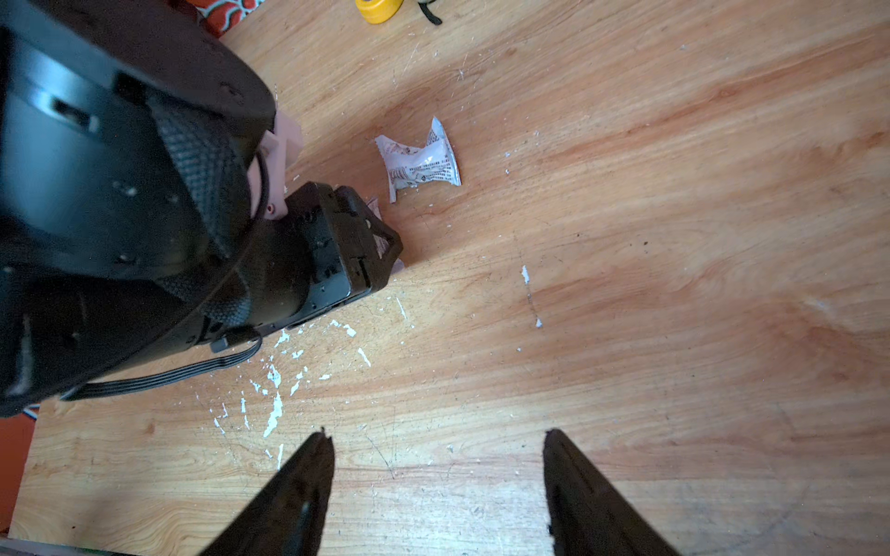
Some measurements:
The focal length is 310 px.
Which vertical adjustment, up or down in the camera picture, aims the jaws straight at the white cookie packet at column 415, row 165? Reply in plain English.
Direction: up.

What is the projected distance from the fingertips to the white cookie packet at column 415, row 165 along the approach direction? Reply in plain English.
It's 7.9 in.

What lateral offset separates the white cookie packet at column 415, row 165 from the gripper's fingertips? Reply in plain English.
From here, 0.7 in left.

